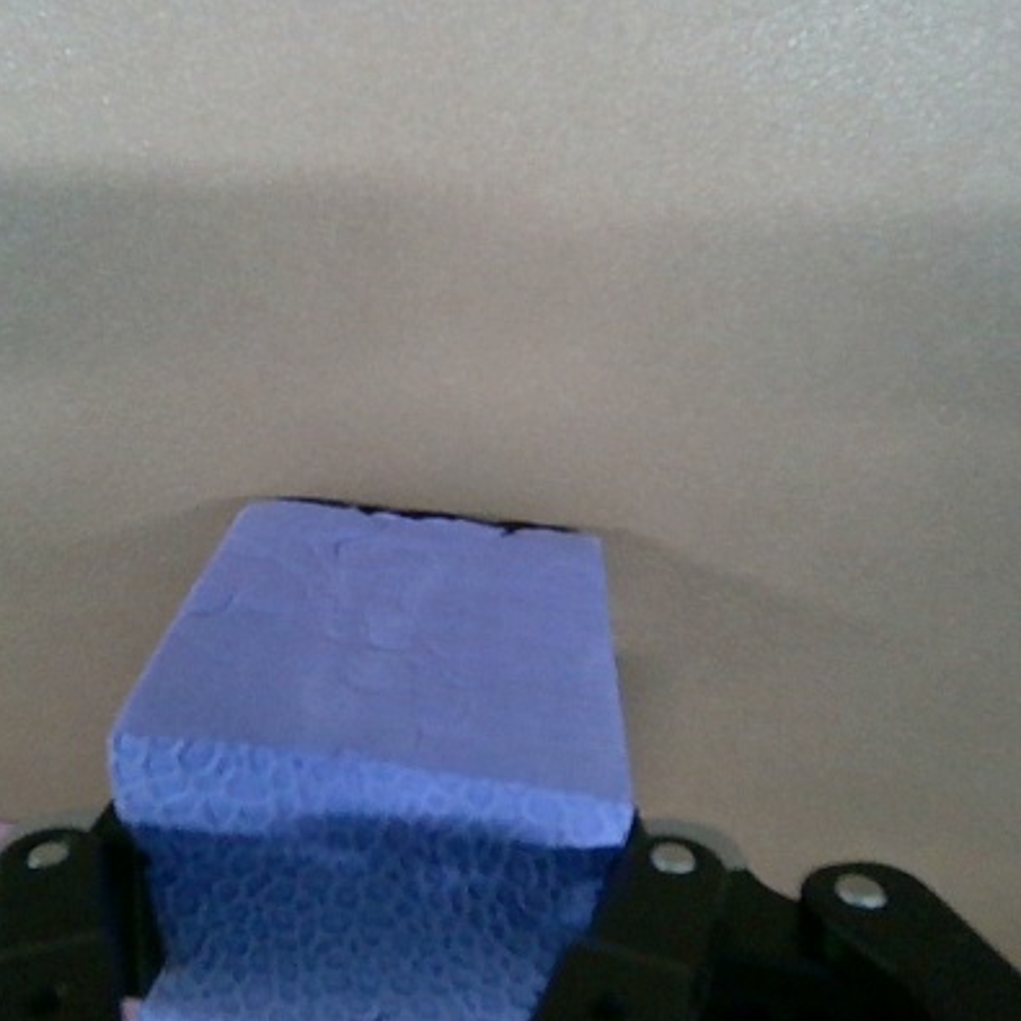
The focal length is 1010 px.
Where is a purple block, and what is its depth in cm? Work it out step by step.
Position in the image: (370, 774)
Edge pixels: (112, 763), (626, 763)
Apparent span = 626 − 112 = 514 px
Actual span ≈ 6.0 cm
Distance = focal length × actual span / apparent span = 1010 × 6.0 / 514 = 11.8 cm
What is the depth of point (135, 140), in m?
0.153
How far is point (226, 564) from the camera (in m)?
0.147
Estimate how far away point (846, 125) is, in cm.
14.7
